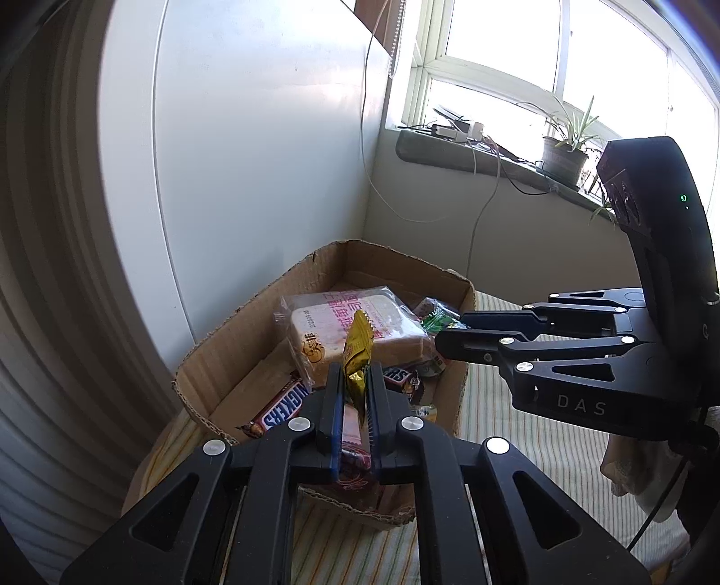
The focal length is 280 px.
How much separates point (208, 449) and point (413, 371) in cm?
20.0

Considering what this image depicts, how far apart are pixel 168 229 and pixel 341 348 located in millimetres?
145

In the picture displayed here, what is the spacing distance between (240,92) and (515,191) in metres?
0.642

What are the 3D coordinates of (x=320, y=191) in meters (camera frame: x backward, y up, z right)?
(-0.383, 0.158, -0.050)

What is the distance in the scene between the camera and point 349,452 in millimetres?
145

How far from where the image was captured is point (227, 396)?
0.199m

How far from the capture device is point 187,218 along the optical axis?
0.521 ft

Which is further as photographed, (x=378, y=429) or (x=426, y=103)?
(x=426, y=103)

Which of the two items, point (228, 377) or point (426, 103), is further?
point (426, 103)

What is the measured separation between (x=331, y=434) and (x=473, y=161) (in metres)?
0.682

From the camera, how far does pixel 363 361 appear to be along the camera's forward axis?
0.111m

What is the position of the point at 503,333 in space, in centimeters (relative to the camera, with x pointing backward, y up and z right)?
(-12.5, -1.7, 7.5)

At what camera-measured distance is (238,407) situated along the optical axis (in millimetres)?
194

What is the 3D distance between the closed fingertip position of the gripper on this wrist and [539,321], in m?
0.111

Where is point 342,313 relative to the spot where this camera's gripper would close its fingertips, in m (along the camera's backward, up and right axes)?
(-0.099, 0.023, -0.010)

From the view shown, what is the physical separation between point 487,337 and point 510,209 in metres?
0.612

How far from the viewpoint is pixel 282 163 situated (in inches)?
10.11

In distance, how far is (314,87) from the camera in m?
0.249

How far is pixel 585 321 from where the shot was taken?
0.389 feet

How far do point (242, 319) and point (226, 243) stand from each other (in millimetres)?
67

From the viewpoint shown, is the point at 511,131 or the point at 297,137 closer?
the point at 297,137

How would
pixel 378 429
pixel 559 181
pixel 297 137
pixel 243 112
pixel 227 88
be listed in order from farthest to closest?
pixel 559 181
pixel 297 137
pixel 243 112
pixel 227 88
pixel 378 429

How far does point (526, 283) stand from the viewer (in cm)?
67.0

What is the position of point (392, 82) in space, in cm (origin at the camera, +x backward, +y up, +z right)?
(-51.7, 52.8, 9.3)

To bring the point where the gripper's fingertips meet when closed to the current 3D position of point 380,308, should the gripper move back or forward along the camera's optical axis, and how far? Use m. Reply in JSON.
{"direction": "forward", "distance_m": 0.114}

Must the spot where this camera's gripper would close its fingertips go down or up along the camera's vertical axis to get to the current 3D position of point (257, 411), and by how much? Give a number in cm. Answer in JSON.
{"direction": "down", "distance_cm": 5.3}

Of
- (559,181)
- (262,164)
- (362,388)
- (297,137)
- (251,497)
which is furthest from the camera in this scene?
(559,181)
